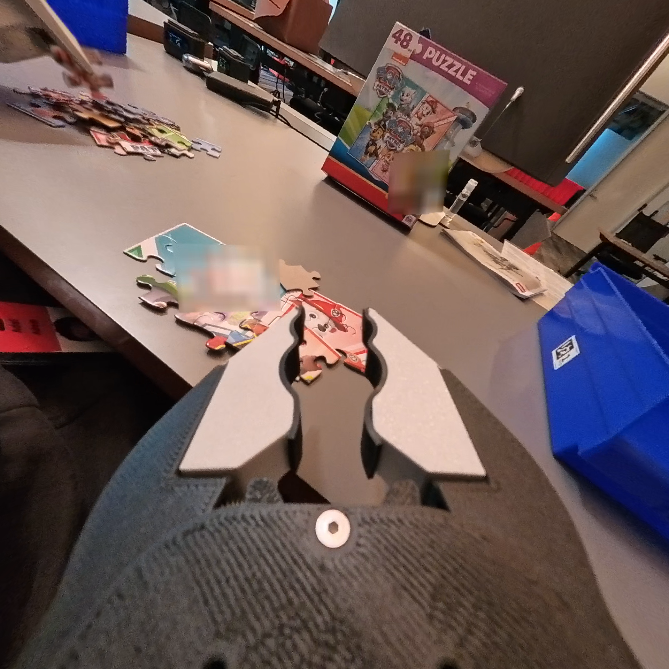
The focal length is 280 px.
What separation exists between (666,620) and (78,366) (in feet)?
1.406

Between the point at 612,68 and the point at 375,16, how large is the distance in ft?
1.169

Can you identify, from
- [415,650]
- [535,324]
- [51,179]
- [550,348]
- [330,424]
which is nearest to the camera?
[415,650]

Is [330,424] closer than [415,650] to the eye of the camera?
No

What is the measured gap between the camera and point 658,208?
481.3cm

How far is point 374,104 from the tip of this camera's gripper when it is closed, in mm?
435

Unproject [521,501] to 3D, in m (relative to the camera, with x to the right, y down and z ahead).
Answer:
(0.038, 0.034, 0.058)

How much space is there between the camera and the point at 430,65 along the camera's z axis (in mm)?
394

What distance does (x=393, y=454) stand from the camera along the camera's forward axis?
68 mm

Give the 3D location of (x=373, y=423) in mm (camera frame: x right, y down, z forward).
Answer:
(10, 24, 74)

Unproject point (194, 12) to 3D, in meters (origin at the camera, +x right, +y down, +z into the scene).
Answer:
(-0.309, -0.712, 0.620)

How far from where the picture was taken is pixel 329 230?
360 mm

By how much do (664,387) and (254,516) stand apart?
25.7cm

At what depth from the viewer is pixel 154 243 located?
0.719 feet

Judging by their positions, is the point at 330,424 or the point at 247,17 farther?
the point at 247,17

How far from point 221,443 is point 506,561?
61 millimetres

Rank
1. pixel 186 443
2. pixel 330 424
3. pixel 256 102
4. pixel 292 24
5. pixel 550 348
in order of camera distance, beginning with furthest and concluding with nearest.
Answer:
1. pixel 292 24
2. pixel 256 102
3. pixel 550 348
4. pixel 330 424
5. pixel 186 443

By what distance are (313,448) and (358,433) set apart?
33 millimetres

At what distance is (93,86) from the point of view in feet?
0.941

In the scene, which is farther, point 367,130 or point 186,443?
point 367,130

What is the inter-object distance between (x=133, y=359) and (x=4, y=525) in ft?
0.282

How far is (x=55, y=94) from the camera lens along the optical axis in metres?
0.301

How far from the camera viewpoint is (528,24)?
15.81 inches

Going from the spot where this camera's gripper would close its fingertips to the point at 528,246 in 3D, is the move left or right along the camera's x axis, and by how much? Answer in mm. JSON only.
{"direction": "right", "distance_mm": 1509}

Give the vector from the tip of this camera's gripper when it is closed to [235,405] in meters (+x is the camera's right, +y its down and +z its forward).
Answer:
(-0.028, 0.034, -0.074)

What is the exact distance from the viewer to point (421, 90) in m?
0.403

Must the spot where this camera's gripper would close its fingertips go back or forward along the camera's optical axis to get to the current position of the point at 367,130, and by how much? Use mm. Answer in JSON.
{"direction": "forward", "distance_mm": 283}
